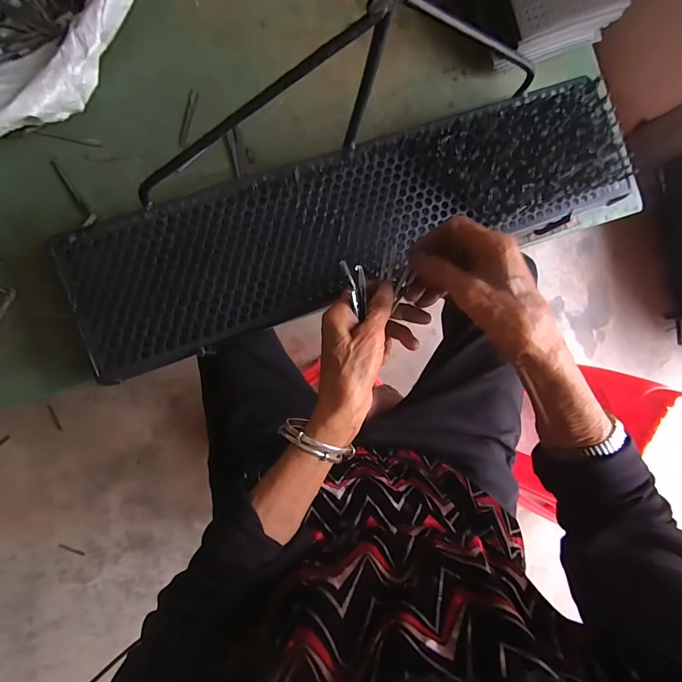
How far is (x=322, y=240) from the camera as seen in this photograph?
1.212 ft

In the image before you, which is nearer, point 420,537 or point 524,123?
point 420,537

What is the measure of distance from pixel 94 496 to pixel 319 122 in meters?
1.029

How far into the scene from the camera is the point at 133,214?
34.3cm

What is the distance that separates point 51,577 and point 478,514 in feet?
3.588

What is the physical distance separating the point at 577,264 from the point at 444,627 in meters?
1.242

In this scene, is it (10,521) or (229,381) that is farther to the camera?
(10,521)

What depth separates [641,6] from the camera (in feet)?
3.285

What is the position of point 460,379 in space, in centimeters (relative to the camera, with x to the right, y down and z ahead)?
(16.8, 5.3, 51.5)

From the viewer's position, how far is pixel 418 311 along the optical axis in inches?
13.64

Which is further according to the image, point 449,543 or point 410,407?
point 410,407

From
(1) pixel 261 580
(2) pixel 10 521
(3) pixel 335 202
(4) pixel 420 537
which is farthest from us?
(2) pixel 10 521

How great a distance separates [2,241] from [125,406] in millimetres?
658

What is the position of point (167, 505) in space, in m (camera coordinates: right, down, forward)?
(-0.485, 0.458, 1.016)

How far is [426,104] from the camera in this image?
1.506ft

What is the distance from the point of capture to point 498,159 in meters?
0.373

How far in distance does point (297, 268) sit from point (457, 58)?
359 millimetres

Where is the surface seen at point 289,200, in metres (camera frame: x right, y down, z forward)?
(-0.051, -0.141, 0.363)

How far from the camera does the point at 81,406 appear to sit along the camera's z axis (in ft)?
2.981

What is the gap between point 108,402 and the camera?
3.034ft

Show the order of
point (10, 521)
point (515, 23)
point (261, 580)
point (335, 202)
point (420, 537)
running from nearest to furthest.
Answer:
point (261, 580) < point (420, 537) < point (335, 202) < point (515, 23) < point (10, 521)

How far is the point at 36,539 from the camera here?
90.7cm

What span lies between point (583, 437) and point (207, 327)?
0.350 metres
